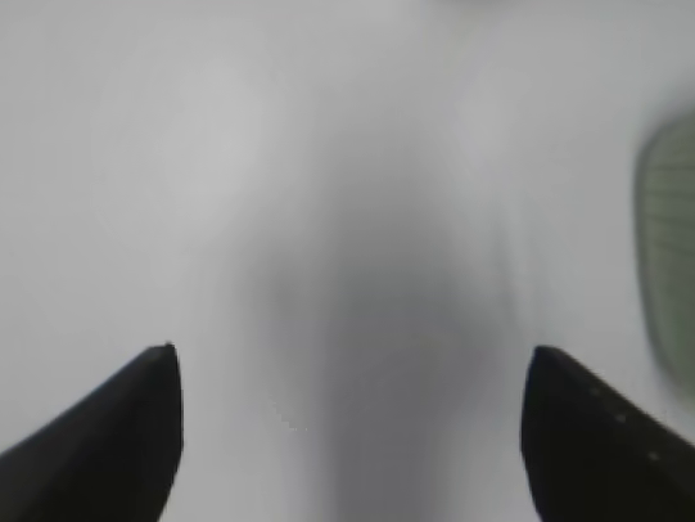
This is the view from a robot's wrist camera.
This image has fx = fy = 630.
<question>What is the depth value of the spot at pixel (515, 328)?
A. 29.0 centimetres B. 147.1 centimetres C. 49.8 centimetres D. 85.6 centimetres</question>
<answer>A</answer>
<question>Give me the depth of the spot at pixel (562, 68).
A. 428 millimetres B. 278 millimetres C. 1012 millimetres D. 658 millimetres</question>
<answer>B</answer>
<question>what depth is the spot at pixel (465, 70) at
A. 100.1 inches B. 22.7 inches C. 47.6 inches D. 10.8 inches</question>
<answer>D</answer>
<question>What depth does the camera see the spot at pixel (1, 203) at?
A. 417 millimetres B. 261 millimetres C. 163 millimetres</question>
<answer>B</answer>
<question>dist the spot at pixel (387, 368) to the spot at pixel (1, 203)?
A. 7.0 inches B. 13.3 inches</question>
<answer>A</answer>
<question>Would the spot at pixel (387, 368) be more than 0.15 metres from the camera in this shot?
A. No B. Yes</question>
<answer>B</answer>
